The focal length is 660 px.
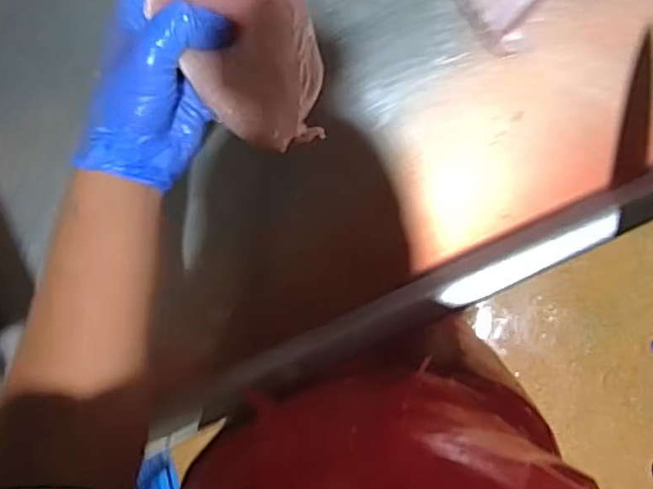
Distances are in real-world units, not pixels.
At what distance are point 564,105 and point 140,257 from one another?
0.41 meters

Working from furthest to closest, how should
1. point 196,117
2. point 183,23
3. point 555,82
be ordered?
1. point 555,82
2. point 196,117
3. point 183,23

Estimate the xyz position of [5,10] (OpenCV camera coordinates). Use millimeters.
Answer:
(-310, -229, 692)

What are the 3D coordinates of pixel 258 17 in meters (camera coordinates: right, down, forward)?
(-0.035, -0.127, 0.376)

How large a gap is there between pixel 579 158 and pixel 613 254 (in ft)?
2.75

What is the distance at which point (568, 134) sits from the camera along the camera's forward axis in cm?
59.9

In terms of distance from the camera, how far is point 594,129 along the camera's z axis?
1.954 ft

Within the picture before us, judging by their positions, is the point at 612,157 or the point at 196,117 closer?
the point at 196,117

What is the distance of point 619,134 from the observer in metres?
0.60

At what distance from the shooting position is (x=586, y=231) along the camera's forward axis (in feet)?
1.93

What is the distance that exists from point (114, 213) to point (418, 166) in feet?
1.04

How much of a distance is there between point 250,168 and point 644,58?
0.39 meters

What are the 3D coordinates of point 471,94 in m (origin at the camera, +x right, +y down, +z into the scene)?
(0.141, -0.144, 0.620)

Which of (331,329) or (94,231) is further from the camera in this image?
(331,329)

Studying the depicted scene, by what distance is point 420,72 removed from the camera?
2.057 ft

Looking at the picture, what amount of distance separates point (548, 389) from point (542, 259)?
0.96m

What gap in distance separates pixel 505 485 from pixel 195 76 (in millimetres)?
275

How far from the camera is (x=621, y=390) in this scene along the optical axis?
4.461 feet

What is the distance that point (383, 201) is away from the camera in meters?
0.64

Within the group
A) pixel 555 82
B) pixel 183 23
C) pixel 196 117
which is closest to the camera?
pixel 183 23

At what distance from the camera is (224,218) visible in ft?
2.11

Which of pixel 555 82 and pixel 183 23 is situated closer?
pixel 183 23

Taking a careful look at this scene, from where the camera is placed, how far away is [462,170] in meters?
0.62
